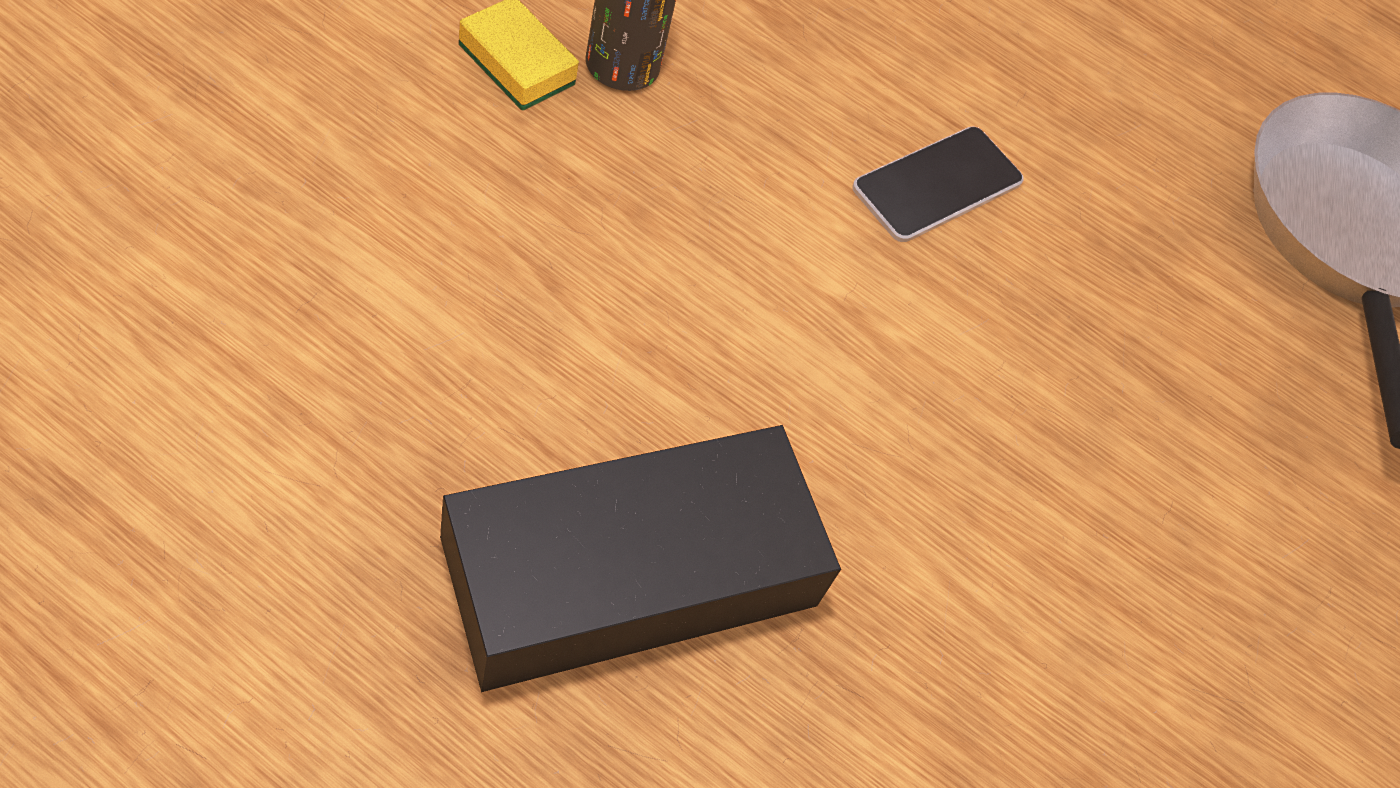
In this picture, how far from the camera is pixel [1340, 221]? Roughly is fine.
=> 129 centimeters
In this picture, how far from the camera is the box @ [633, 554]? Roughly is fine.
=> 92 centimeters
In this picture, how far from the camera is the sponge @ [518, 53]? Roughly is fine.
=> 118 centimeters
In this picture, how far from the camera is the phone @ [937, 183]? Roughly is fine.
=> 122 centimeters
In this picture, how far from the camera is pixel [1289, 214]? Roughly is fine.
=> 129 centimeters
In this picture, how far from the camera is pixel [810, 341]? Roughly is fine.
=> 112 centimeters
